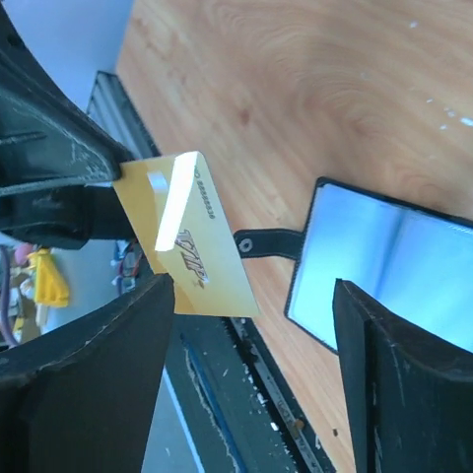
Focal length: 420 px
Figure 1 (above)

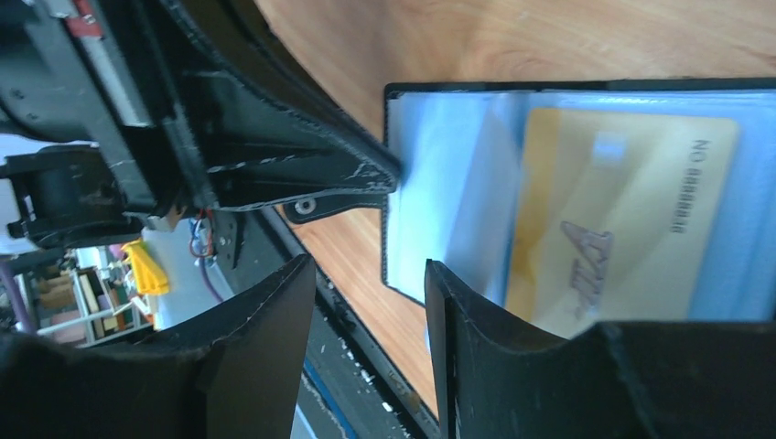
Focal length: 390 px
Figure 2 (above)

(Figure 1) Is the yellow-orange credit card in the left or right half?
left
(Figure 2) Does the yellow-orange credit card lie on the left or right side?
right
